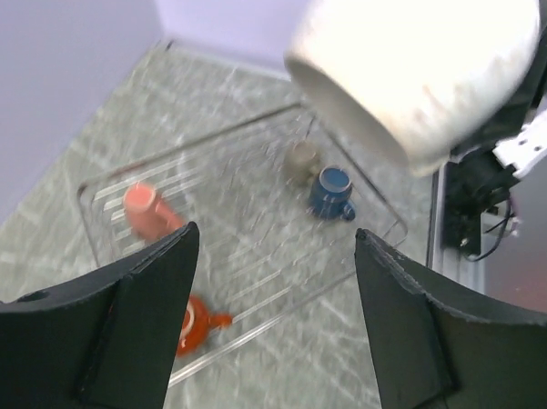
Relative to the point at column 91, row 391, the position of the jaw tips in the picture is higher.
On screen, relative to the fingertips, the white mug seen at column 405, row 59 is higher.
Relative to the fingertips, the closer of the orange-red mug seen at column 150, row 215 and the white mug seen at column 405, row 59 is the white mug.
